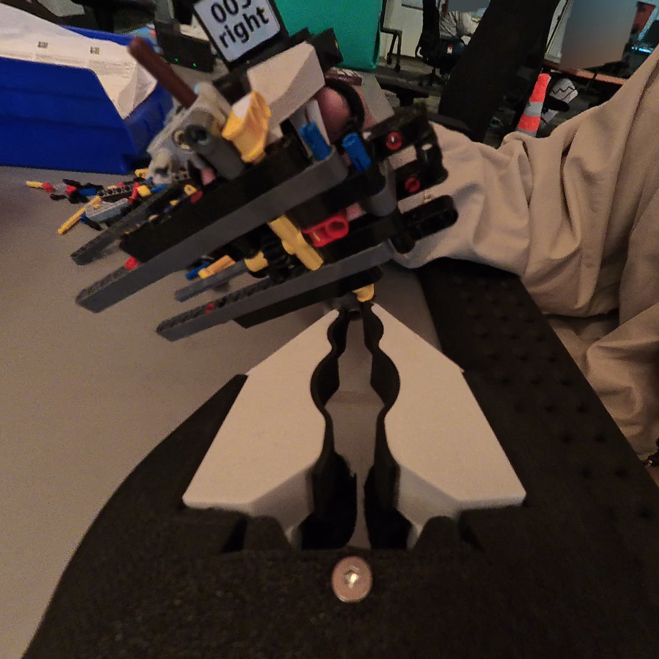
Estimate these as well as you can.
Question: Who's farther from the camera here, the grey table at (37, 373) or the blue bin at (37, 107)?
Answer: blue bin

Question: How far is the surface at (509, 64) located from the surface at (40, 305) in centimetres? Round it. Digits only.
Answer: 125

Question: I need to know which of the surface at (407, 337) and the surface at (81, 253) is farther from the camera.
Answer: surface at (81, 253)

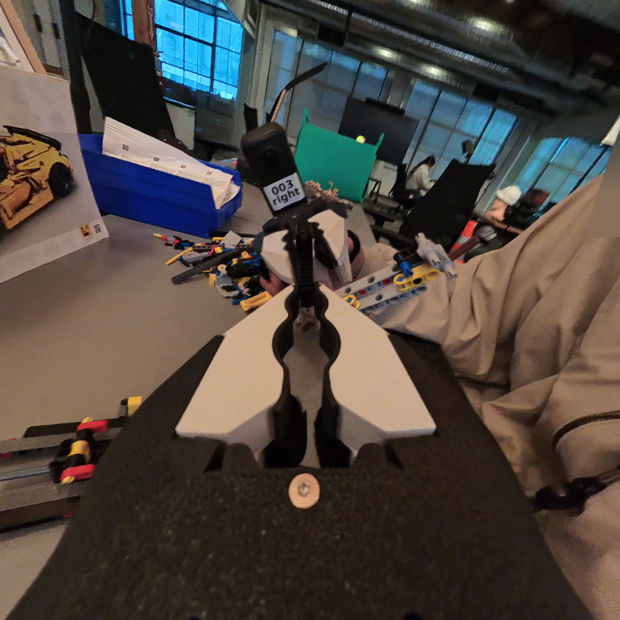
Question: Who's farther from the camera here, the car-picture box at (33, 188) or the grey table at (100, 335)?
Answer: car-picture box

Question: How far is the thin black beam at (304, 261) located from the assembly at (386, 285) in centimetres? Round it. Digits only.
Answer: 6

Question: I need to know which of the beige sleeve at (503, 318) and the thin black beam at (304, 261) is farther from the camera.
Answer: beige sleeve

